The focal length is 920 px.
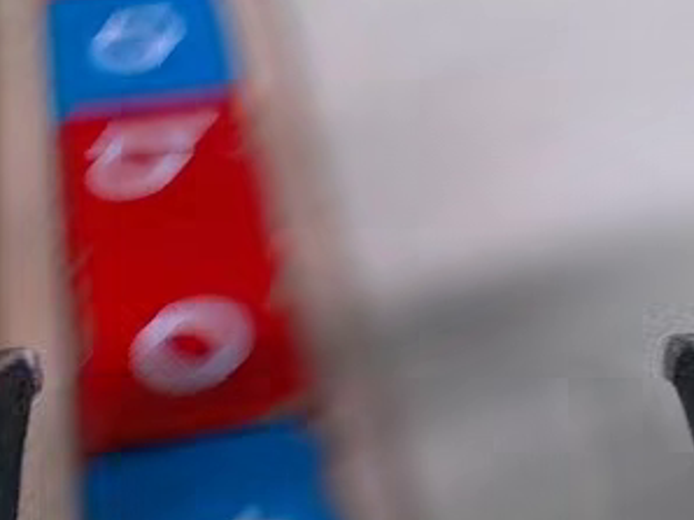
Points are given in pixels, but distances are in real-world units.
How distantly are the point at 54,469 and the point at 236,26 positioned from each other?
0.318 feet

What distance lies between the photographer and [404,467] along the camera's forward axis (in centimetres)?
12.8

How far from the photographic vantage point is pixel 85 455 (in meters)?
0.12

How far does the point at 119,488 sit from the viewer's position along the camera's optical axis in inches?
4.50

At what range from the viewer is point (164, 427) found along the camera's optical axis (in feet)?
0.39

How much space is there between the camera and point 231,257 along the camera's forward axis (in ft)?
0.44

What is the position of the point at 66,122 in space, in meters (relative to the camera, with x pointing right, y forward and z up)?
(-0.045, 0.147, 0.022)

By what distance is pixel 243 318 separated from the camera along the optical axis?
0.13m

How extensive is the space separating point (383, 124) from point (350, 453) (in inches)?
2.61

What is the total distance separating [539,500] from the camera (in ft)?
0.42

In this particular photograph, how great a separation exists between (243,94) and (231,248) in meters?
0.03

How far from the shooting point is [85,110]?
14.9 cm

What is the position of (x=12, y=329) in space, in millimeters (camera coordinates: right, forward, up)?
(-50, 134, -10)

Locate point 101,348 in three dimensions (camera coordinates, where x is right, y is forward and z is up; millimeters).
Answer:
(-34, 122, -12)

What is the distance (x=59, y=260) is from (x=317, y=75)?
0.204 ft

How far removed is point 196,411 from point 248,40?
85 mm

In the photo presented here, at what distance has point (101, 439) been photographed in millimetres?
118

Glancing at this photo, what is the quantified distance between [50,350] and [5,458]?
0.05 meters
